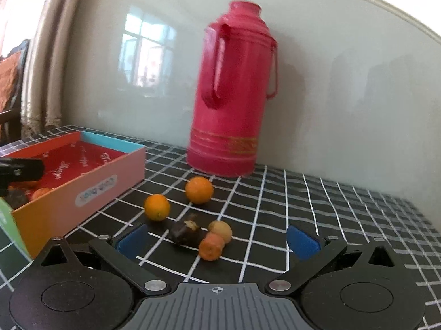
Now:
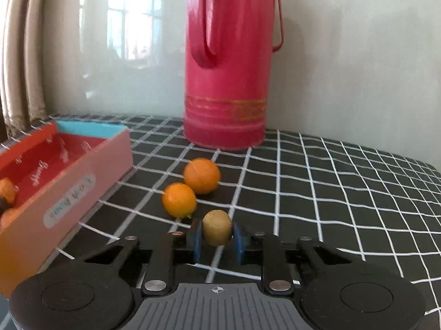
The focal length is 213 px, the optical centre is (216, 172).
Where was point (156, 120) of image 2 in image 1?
[163, 147]
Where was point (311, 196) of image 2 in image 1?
[284, 215]
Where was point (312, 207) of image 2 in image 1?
[285, 223]
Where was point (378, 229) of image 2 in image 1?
hidden
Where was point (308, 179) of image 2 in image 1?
[285, 203]
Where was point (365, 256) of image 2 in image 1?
hidden
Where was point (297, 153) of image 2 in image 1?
[279, 184]
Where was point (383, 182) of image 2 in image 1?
[354, 212]
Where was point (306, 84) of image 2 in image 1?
[294, 128]
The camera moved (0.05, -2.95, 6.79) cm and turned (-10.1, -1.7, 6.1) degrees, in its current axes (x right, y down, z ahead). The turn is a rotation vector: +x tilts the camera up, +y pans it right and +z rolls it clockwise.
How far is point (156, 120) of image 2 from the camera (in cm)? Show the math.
Match in image 1: (163, 147)
Lens distortion: small
With the camera's turn undone = (163, 147) rotated by (10.1, 1.7, -6.1) degrees = (164, 114)
Disparity in x = 164 - 156 = 8 px, too small to triangulate
Estimated depth ≈ 43.7 cm
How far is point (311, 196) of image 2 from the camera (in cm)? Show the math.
Match in image 1: (284, 215)
Lens distortion: too large to triangulate
Estimated depth ≈ 23.6 cm
